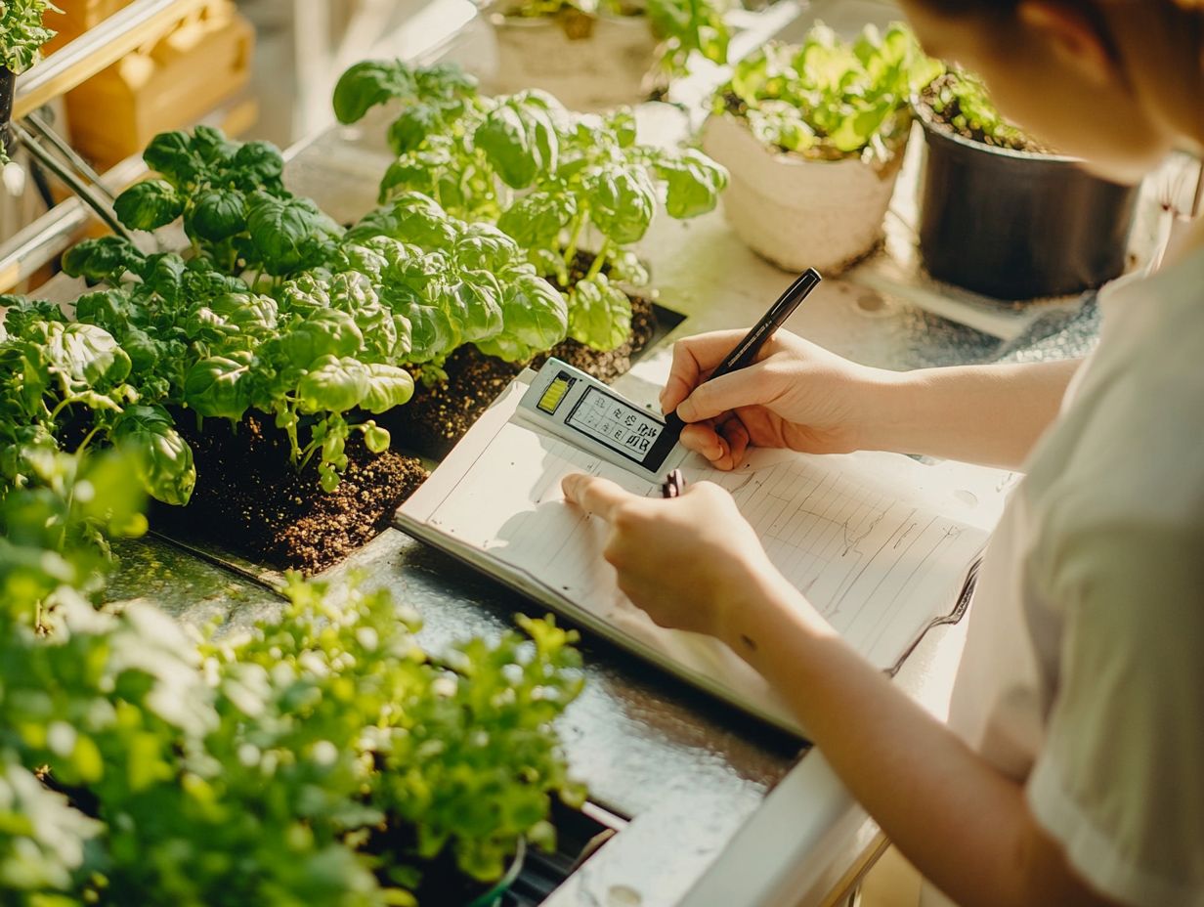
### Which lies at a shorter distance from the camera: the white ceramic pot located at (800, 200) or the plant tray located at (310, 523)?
the plant tray

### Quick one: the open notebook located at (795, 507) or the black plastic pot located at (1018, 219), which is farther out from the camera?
the black plastic pot

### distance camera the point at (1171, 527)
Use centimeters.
83 cm

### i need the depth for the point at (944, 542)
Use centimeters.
113 cm

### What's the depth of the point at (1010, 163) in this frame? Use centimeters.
133 cm

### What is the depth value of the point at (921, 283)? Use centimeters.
143 cm

